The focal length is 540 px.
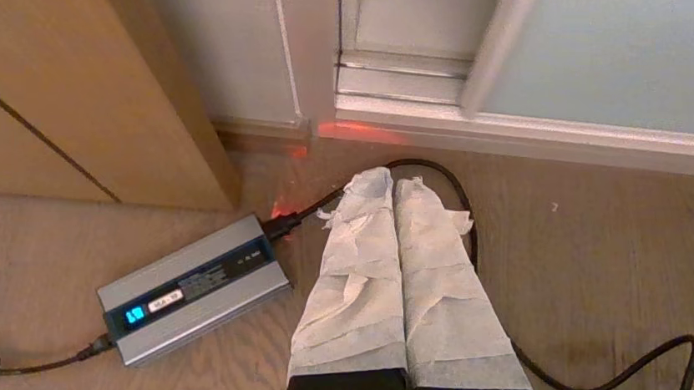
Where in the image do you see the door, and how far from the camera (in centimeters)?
[678,21], 56.5 centimeters

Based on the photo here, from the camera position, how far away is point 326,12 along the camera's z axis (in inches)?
21.57

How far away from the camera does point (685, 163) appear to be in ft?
2.596

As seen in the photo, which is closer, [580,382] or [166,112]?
[166,112]

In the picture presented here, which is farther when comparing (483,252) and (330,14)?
(483,252)

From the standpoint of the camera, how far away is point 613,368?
716mm

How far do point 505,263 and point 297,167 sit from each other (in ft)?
1.064

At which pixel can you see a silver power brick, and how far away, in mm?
(193, 291), 681 mm

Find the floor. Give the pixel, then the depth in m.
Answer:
(636,281), 0.756 m

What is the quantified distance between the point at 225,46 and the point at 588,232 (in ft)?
1.806

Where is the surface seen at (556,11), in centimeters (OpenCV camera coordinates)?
(21.1, -18.6, 56.5)

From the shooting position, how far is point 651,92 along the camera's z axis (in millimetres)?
684

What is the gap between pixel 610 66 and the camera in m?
0.642

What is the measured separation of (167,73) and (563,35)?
0.414m

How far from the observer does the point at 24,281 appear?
0.736 metres

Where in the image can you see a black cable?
(603,387)

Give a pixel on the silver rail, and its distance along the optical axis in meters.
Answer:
[551, 134], 0.763 meters

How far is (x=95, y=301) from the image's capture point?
730 mm

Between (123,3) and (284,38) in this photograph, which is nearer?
(123,3)

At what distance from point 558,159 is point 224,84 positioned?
491mm

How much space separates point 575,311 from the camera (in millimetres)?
740

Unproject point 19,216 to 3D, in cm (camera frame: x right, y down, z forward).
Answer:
(-47.0, 3.1, 76.6)
